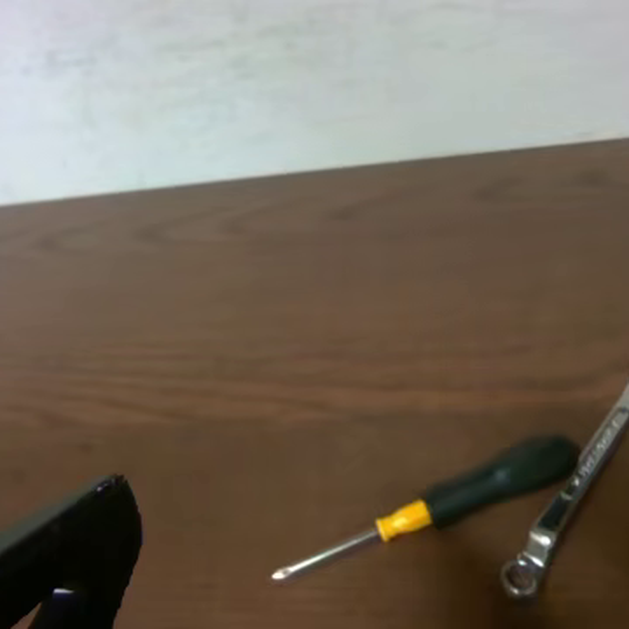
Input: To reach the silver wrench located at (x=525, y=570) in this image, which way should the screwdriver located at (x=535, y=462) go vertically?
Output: down
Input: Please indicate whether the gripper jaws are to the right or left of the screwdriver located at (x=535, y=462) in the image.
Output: left
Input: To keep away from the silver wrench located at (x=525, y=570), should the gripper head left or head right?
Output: left
